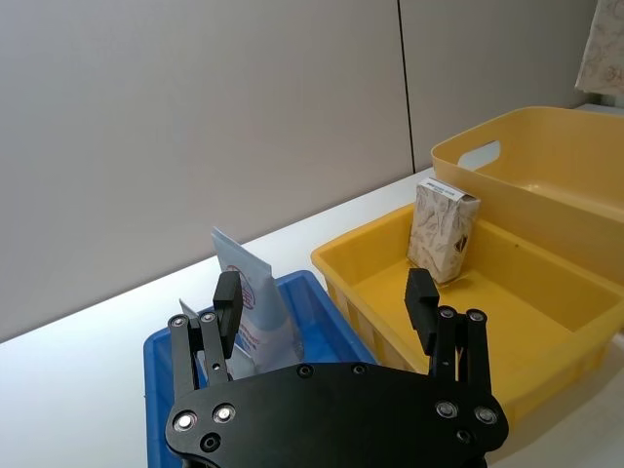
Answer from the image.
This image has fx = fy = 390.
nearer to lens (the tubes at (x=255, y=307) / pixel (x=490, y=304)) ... the tubes at (x=255, y=307)
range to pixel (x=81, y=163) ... 435 mm
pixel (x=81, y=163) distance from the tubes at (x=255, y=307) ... 310 mm
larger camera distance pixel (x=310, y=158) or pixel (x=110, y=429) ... pixel (x=310, y=158)
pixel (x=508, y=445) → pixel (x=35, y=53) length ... 544 mm
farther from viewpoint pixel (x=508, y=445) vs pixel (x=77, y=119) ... pixel (x=77, y=119)
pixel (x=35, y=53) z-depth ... 372 mm
